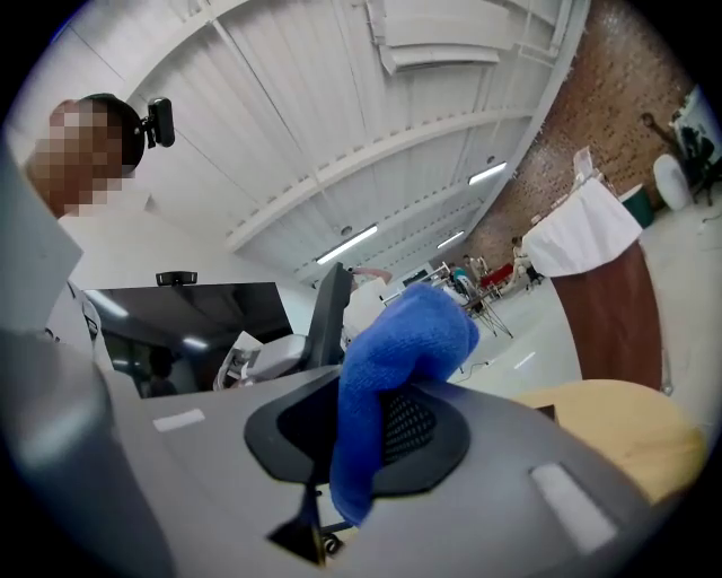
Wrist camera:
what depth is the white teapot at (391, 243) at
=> I can't tell, because I don't see any white teapot.
cloth visible? (Y/N)
=> Y
